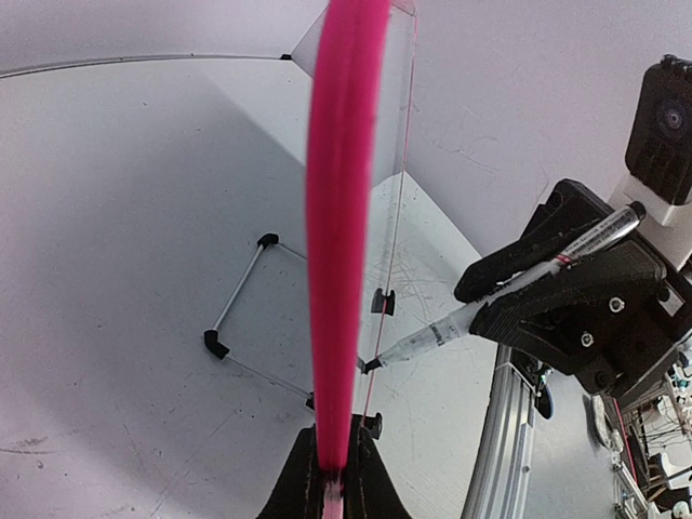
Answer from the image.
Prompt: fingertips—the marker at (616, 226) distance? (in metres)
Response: ~0.129 m

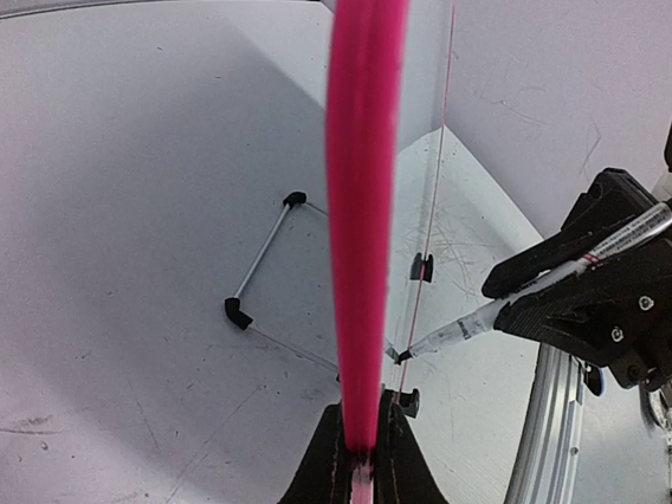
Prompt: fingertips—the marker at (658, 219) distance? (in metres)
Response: ~0.134 m

